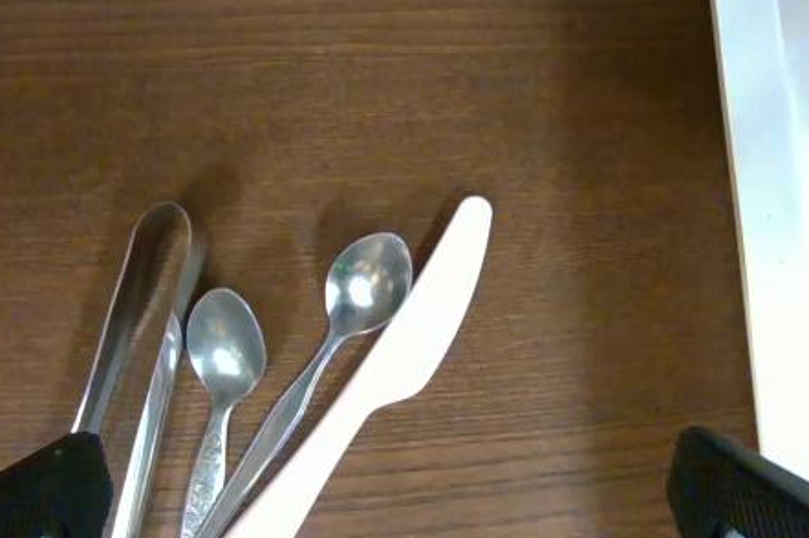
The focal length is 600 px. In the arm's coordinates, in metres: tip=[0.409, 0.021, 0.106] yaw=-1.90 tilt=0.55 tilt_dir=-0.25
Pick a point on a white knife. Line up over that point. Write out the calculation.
White knife: pixel (398, 368)
Going straight down, the gripper lands at: (404, 380)
Offset right in the image ≈ -0.003 m
Offset up in the image ≈ 0.004 m
Image right, in the arm's axes = (cos(yaw), sin(yaw)) = (cos(-1.90), sin(-1.90)) = (-0.323, -0.946)
Image up, in the arm's axes = (-sin(yaw), cos(yaw)) = (0.946, -0.323)
Move = offset right × image right + offset up × image up = -0.003 × (-0.323, -0.946) + 0.004 × (0.946, -0.323) = (0.005, 0.002) m
New position = tip + move = (0.409, 0.021) + (0.005, 0.002) = (0.414, 0.023) m
Distance to move = √(0.005² + 0.002²) = 0.005 m
Lined up before the move (within 0.02 m)? 0.005 < 0.02, so yes
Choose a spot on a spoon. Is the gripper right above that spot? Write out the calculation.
Spoon: pixel (222, 335)
Going straight down, the gripper lands at: (404, 380)
Offset right in the image ≈ -0.059 m
Offset up in the image ≈ 0.016 m
Image right, in the arm's axes = (cos(yaw), sin(yaw)) = (cos(-1.90), sin(-1.90)) = (-0.323, -0.946)
Image up, in the arm's axes = (-sin(yaw), cos(yaw)) = (0.946, -0.323)
Move = offset right × image right + offset up × image up = -0.059 × (-0.323, -0.946) + 0.016 × (0.946, -0.323) = (0.034, 0.051) m
New position = tip + move = (0.409, 0.021) + (0.034, 0.051) = (0.443, 0.072) m
Distance to move = √(0.034² + 0.051²) = 0.061 m
Lined up (within 0.02 m)? 0.061 ≥ 0.02, so no
